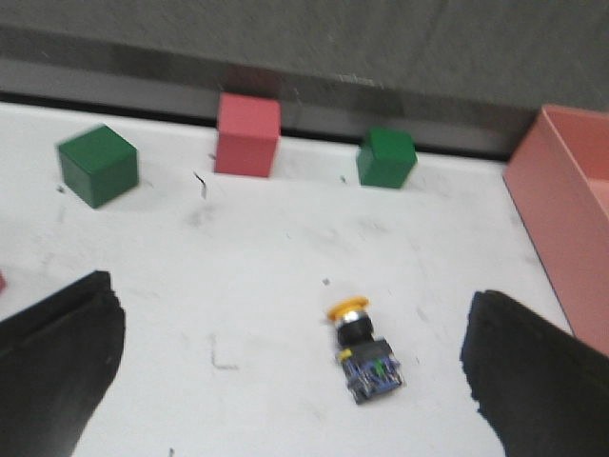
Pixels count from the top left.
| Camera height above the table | 354 millimeters. |
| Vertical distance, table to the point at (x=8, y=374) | 284 millimeters. |
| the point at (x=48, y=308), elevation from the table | 280 millimeters. |
